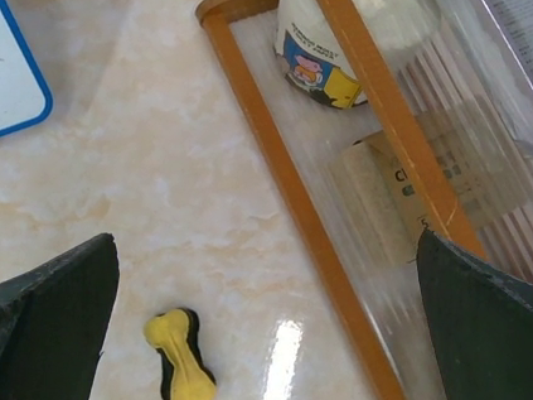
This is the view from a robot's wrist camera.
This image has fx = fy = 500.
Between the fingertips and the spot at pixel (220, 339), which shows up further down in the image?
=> The spot at pixel (220, 339)
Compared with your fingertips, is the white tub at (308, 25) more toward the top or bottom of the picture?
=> Top
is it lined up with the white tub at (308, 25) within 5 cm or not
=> Nope
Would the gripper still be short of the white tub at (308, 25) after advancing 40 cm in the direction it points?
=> Nope
